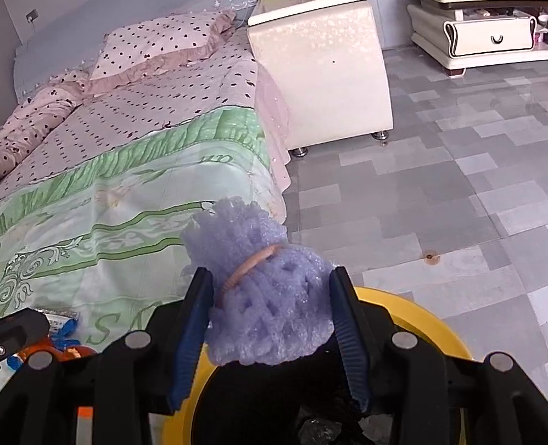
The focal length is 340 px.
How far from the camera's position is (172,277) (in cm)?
42.5

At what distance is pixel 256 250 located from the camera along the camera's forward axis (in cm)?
13.1

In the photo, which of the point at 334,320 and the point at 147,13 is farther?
the point at 147,13

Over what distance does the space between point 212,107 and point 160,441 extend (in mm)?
769

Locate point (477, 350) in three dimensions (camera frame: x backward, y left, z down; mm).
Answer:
(-639, -467, 309)

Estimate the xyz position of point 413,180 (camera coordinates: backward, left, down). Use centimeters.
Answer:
(-110.3, -48.9, -14.0)

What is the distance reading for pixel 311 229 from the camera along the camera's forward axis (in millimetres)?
1087

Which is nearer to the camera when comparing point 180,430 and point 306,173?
point 180,430

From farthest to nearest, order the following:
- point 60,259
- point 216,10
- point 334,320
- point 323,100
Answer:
point 216,10, point 323,100, point 60,259, point 334,320

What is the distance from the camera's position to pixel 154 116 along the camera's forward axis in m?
0.986

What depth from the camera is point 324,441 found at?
1.280 ft

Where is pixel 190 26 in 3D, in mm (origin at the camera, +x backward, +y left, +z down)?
(-1413, 411, -953)

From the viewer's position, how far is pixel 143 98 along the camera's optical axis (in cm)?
126.8

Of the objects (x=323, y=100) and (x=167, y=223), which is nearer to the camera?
(x=167, y=223)

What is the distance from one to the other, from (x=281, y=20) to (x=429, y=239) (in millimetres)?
882

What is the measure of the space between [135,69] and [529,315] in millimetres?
1875

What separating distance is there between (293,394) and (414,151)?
107.9 centimetres

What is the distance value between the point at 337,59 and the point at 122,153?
79.2 cm

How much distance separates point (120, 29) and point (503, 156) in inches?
80.23

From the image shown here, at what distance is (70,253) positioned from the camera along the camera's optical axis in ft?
1.838

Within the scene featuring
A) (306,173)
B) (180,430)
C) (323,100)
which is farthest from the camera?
(306,173)

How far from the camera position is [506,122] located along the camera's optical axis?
116.4cm

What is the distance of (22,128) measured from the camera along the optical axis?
1427mm
